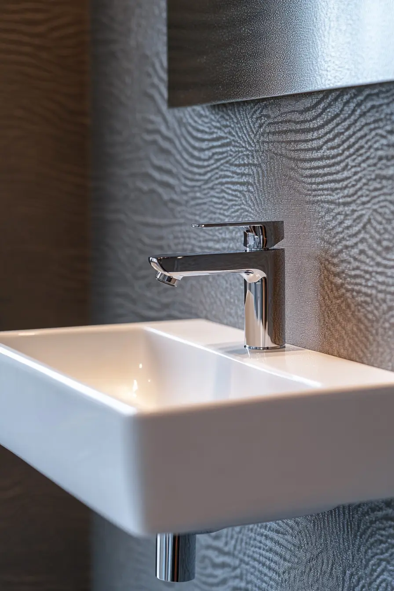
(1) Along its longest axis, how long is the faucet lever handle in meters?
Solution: 0.11
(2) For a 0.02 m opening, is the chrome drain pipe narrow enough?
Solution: No
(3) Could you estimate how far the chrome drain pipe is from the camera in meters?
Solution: 1.46
